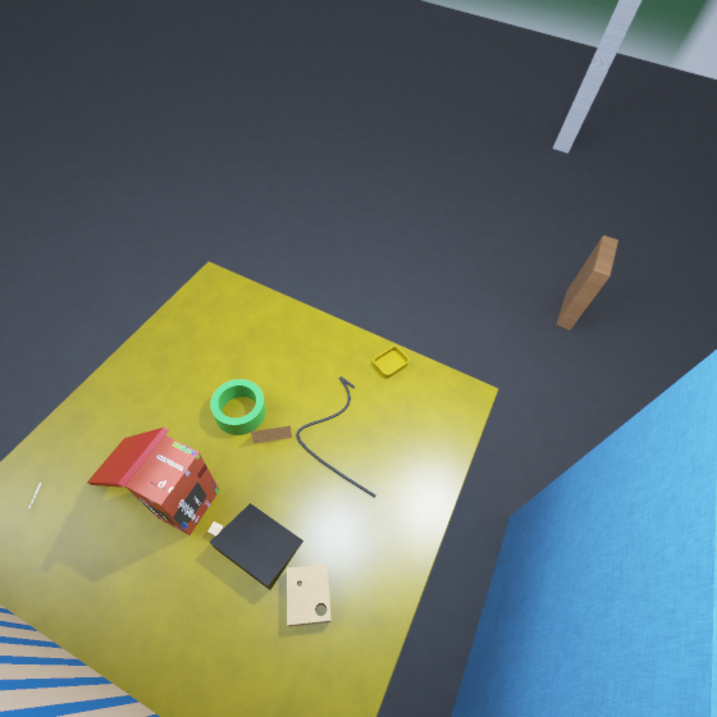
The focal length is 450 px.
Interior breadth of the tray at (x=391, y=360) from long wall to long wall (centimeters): 5
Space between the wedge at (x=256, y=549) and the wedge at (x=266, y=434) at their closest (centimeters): 12
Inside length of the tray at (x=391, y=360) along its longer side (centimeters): 7
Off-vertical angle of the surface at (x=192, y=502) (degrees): 0
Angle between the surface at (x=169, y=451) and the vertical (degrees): 90
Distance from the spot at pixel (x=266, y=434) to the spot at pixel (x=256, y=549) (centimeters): 22
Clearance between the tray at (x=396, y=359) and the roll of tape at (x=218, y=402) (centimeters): 26
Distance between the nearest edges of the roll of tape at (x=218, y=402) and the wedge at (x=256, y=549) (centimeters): 14
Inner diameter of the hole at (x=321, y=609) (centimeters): 2
